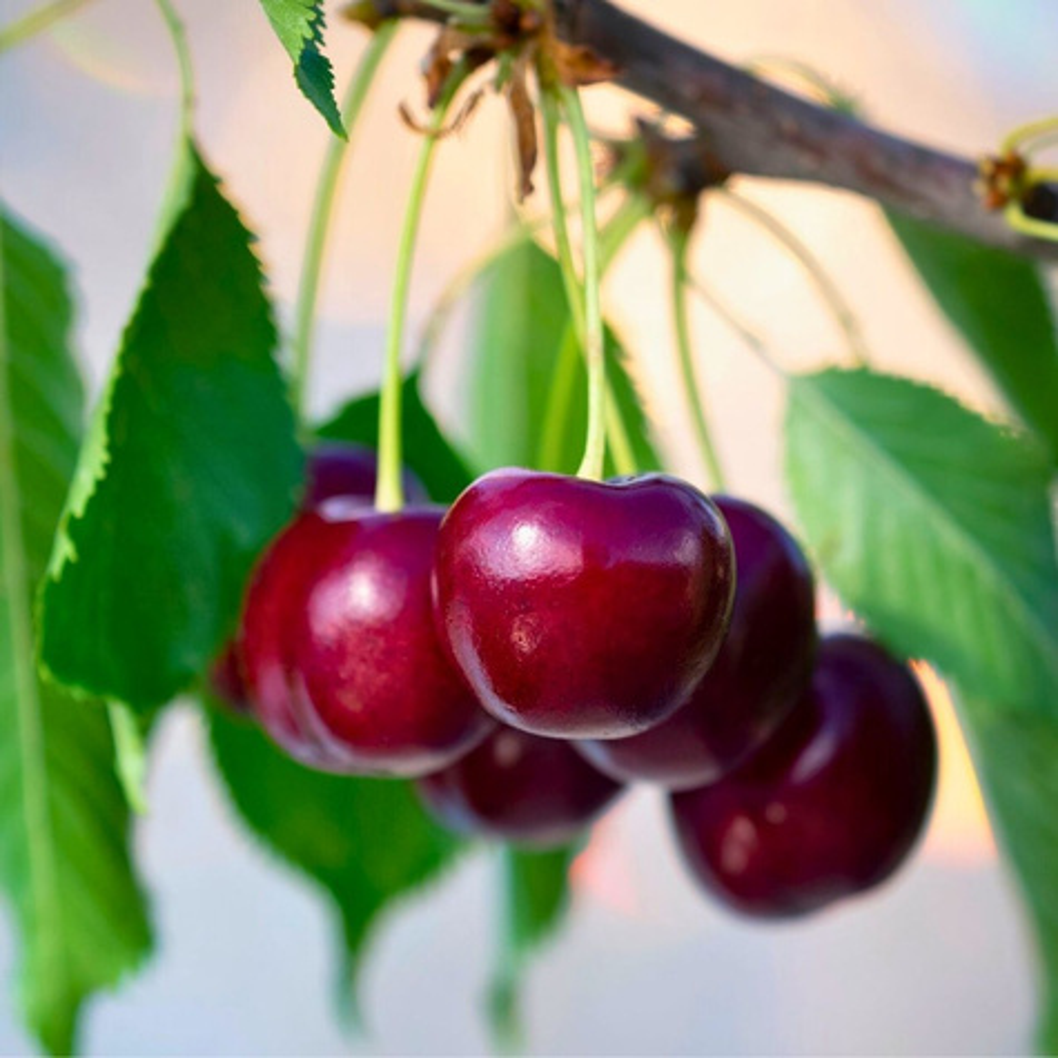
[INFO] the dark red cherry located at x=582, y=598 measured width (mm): 23
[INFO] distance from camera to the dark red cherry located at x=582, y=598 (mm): 158
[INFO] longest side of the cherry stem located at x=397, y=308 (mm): 42
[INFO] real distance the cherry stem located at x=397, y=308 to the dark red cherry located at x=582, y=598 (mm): 43
